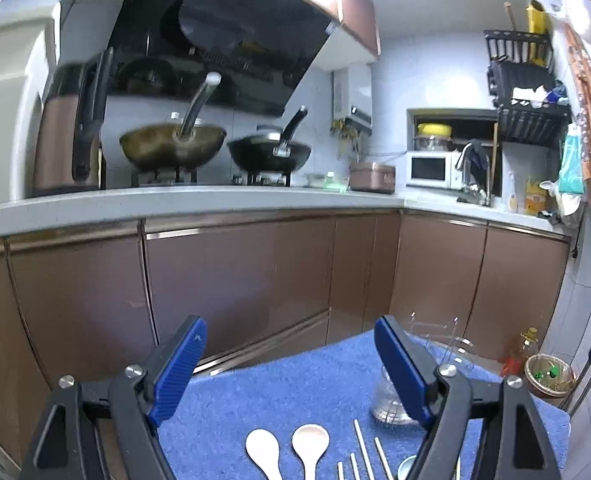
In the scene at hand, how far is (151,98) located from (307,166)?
3.160 ft

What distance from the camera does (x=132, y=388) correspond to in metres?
0.063

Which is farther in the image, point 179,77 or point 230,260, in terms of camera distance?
point 179,77

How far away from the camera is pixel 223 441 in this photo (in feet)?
0.906

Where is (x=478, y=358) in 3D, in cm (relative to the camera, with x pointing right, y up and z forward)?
(94.1, -59.5, 96.8)

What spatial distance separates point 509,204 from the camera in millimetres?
1172

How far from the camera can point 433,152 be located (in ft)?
4.972

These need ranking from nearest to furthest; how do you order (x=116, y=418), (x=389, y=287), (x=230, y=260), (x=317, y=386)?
(x=116, y=418)
(x=317, y=386)
(x=230, y=260)
(x=389, y=287)

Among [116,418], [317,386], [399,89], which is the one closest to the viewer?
[116,418]

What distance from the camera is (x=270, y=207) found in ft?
1.935

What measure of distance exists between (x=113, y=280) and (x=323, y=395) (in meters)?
0.419

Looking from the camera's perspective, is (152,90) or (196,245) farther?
(152,90)

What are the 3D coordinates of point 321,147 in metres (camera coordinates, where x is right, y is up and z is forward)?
(0.165, 0.591, 1.572)

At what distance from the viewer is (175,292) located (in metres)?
0.453

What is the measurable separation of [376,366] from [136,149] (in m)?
0.784

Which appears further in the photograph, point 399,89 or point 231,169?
point 399,89

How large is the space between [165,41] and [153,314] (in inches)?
34.68

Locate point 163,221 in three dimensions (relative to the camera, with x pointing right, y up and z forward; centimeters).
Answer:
(-23.4, 3.5, 41.5)

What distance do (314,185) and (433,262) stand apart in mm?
721

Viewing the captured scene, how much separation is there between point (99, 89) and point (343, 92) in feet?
5.119

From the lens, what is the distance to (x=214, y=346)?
53.6 centimetres

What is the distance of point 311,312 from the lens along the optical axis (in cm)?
79.0

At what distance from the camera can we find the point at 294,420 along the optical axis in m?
0.338
